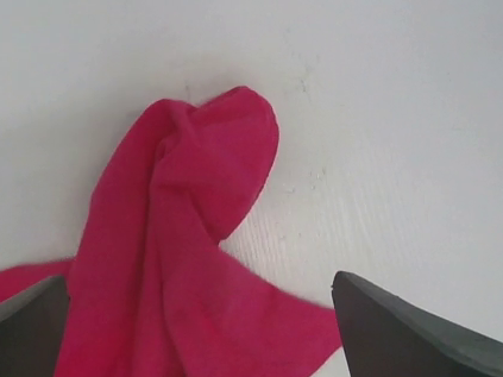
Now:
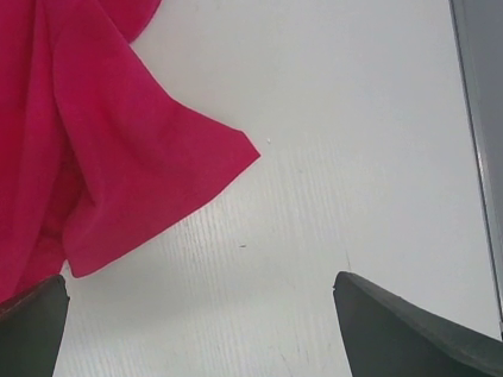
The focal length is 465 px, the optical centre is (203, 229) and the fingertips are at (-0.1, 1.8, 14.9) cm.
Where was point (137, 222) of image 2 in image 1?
out of view
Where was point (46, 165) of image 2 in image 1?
[154, 368]
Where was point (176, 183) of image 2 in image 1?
[273, 370]
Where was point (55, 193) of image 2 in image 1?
out of view
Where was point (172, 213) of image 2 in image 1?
out of view
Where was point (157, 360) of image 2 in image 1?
out of view
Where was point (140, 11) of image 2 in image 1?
[238, 211]
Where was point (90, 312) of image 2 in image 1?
out of view
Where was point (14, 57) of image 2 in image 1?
[126, 276]
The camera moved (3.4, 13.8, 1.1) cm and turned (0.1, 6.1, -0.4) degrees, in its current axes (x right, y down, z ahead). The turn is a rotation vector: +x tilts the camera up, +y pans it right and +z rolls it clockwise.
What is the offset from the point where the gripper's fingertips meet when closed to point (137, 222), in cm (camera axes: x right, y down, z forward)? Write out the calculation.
Same point in image 1: out of view, so can't triangulate
Depth: about 33.1 cm
Right of the camera = (x - centre x) * depth / focal length = (137 - 203) * 33.1 / 465 = -4.7 cm
Down from the camera = (y - centre y) * depth / focal length = (222 - 229) * 33.1 / 465 = -0.5 cm
From the fingertips = (right, down, depth) - fingertips = (-4.7, -0.5, 33.1) - (-0.1, 1.8, 14.9) = (-4.6, -2.3, 18.2) cm
Between the fingers? no
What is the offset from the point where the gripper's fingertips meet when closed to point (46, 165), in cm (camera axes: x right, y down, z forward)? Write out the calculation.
Same point in image 1: (154, 368)
Lens distortion: small
With the camera's turn undone = (154, 368) rotated by (-0.1, -6.1, 0.4) degrees = (102, 371)
Shift in y = 371 - 165 = 206 px
Pixels from centre = 371 - 229 = 142 px
Depth = (focal length * move down - pixels from centre * move ahead) / shift = (465 * 13.8 - 142 * 1.1) / 206 = (6417 - 156.2) / 206 = 6260.8 / 206 = 30.4 cm
Right of the camera = (x - centre x) * depth / focal length = (46 - 203) * 30.4 / 465 = -10.3 cm
Down from the camera = (y - centre y) * depth / focal length = (165 - 229) * 30.4 / 465 = -4.2 cm
From the fingertips = (right, down, depth) - fingertips = (-10.3, -4.2, 30.4) - (-0.1, 1.8, 14.9) = (-10.2, -6.0, 15.5) cm
Between the fingers? no
